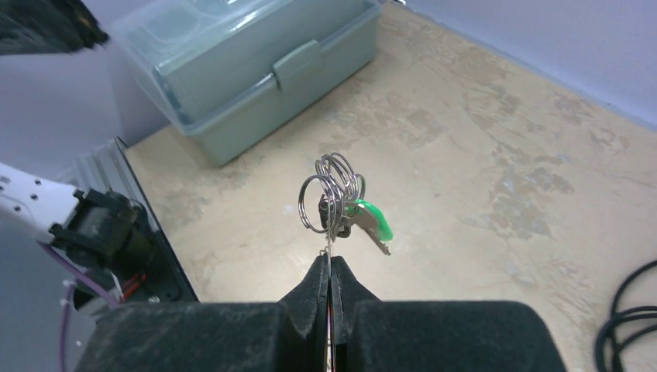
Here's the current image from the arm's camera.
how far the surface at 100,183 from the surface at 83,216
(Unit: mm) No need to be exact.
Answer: roughly 267mm
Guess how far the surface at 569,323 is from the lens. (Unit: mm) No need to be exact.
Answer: The depth is 397mm.
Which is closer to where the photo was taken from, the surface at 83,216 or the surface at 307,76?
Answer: The surface at 83,216 is closest.
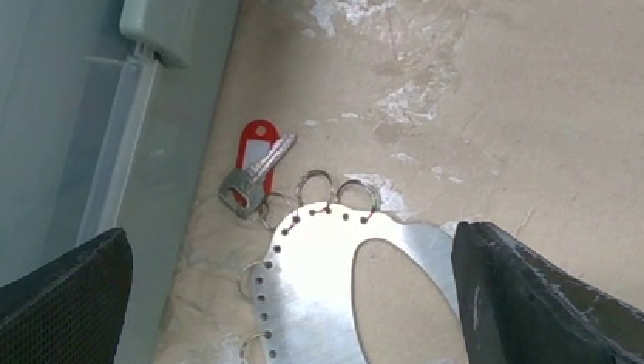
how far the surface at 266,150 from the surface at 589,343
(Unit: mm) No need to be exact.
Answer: roughly 299mm
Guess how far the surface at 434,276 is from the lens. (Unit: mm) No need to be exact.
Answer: The depth is 347mm.
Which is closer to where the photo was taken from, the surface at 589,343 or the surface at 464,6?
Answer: The surface at 589,343 is closest.
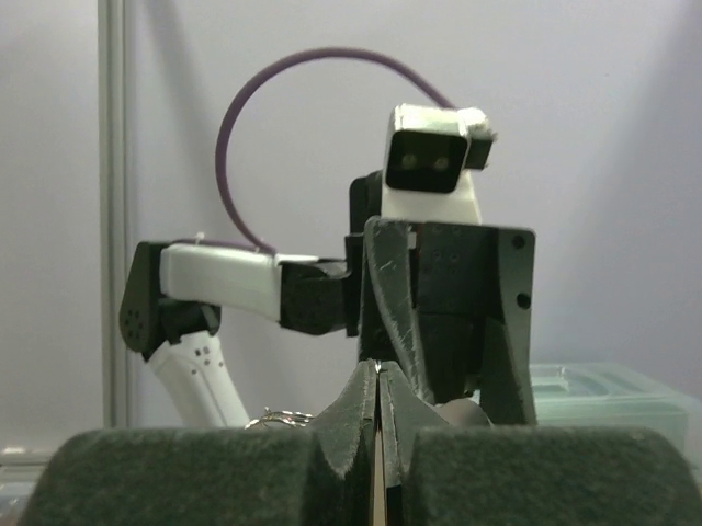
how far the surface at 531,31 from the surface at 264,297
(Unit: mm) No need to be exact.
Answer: roughly 624mm
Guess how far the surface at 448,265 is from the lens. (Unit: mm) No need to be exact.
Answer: The depth is 256mm.
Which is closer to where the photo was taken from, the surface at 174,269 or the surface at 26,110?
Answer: The surface at 174,269 is closest.
